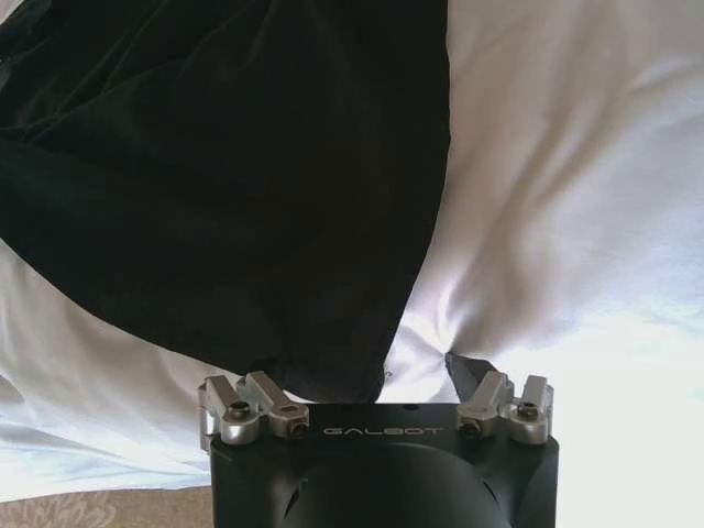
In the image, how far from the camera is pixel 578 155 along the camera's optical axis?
0.600ft

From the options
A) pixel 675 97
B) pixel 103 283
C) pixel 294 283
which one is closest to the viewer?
pixel 675 97

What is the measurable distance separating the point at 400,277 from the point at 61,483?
17.14 inches

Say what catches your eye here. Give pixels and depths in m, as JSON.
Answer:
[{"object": "shirt", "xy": [220, 165], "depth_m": 0.256}]

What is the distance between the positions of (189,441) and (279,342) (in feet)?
0.363

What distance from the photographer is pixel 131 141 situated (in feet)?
0.953

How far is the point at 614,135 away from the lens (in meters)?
0.178

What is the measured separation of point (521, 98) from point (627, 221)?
2.95 inches

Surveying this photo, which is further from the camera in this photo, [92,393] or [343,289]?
[92,393]

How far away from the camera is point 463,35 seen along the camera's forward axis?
0.740 feet

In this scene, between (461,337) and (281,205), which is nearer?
(461,337)

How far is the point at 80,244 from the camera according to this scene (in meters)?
0.286

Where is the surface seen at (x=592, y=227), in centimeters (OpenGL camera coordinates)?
(10.0, 1.6, -17.5)

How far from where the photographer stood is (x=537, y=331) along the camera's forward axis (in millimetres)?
190

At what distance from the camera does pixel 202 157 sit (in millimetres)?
262

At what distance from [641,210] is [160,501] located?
125.9 cm

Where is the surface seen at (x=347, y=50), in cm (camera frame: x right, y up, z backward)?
(0.0, 12.3, -24.2)

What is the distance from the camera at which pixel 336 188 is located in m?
0.225
